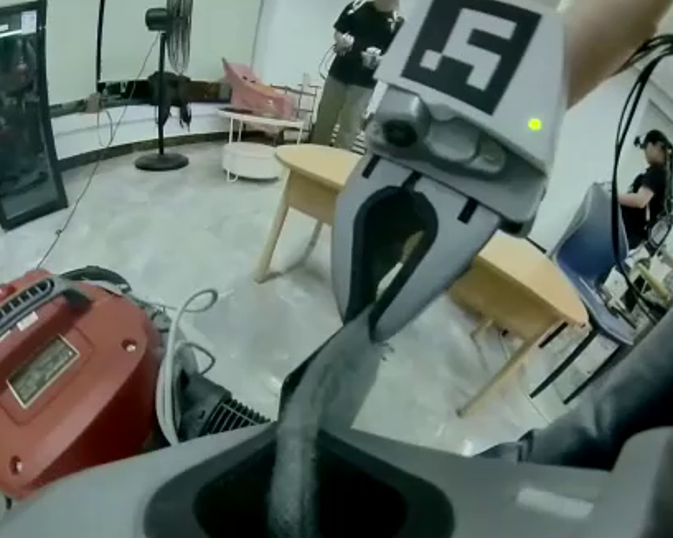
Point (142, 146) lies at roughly 175.4 cm from the camera.
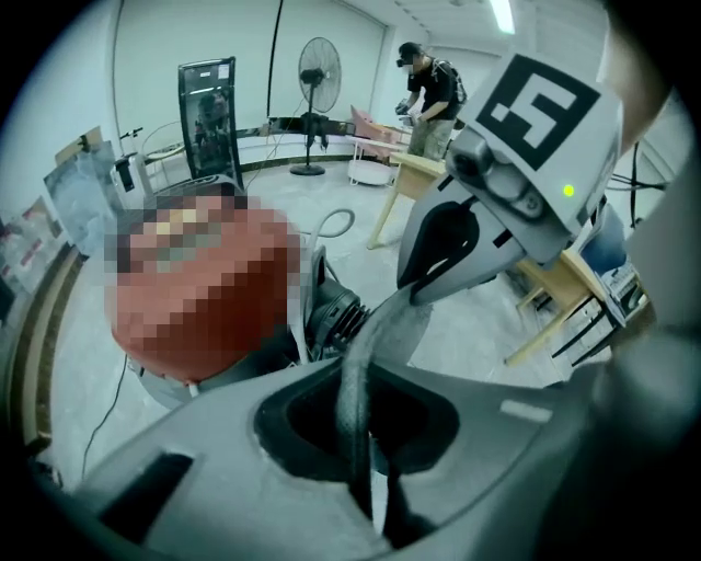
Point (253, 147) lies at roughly 151.6 cm from the camera.
